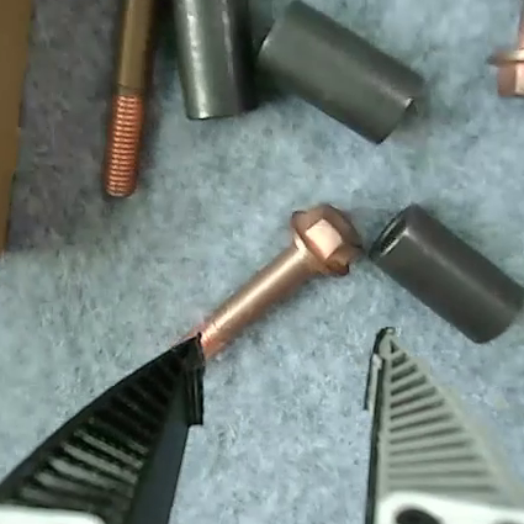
The range from the camera to the copper bolt is 0.15 m.
From the lens, the dark sleeve is about 0.13 m away.
Judging from the image, the dark sleeve is about 0.04 m long.
